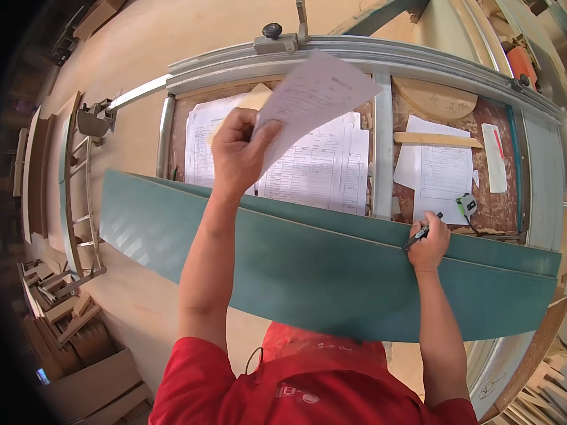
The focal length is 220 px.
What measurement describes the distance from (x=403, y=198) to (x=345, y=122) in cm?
25.7

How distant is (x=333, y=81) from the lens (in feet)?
0.88

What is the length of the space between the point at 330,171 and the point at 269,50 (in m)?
0.36

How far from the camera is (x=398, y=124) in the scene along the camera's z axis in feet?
1.66

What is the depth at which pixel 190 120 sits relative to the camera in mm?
600

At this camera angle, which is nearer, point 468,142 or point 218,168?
point 218,168

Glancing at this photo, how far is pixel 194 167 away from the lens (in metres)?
0.61

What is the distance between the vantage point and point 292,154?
55.7cm

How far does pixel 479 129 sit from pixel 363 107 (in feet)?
1.37

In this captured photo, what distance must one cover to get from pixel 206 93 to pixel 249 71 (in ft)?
0.54

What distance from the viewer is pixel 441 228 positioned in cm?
40.0

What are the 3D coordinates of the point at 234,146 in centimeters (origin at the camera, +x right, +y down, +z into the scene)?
(-6.9, -8.9, 28.5)

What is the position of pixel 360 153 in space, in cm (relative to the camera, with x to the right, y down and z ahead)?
(19.7, -15.3, 52.8)

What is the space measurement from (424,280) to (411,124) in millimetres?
421

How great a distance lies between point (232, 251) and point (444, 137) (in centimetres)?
62.2

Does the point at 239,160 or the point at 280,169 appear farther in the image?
the point at 280,169

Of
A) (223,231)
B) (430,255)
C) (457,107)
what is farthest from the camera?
(457,107)

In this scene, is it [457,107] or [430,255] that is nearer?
[430,255]

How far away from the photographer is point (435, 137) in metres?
0.47

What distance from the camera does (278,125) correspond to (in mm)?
293

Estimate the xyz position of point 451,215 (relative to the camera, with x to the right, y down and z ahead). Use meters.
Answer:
(0.478, 0.011, 0.491)

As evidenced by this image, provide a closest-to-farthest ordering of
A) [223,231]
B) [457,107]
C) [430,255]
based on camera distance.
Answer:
[223,231] < [430,255] < [457,107]

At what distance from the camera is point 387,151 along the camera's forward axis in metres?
0.49
